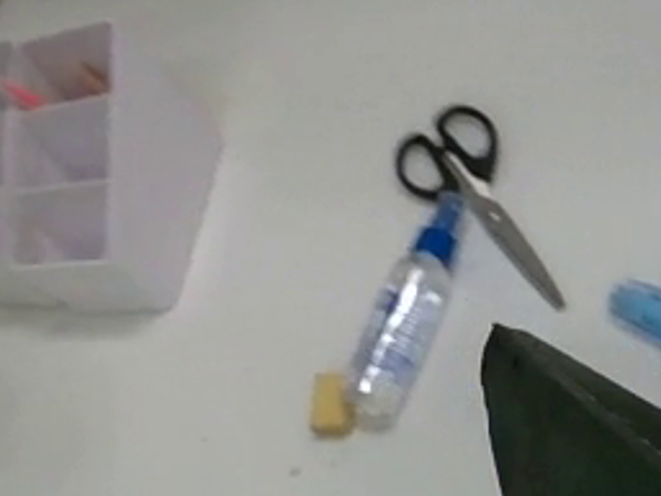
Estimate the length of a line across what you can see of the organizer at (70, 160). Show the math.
Physical size ≈ 19.0 cm
Opposite edges: (68, 306), (76, 29)
Apparent size = √((76 - 68)² + (306 - 29)²) = 277 px
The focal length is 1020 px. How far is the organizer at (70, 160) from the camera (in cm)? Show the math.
Depth = focal length × physical size / apparent size = 1020 × 19.0 / 277 = 70.0 cm
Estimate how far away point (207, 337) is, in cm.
65.0
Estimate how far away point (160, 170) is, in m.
0.676
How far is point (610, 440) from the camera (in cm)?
10.0
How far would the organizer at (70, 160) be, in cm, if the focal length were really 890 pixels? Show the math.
Depth = focal length × physical size / apparent size = 890 × 19.0 / 277 = 61.0 cm
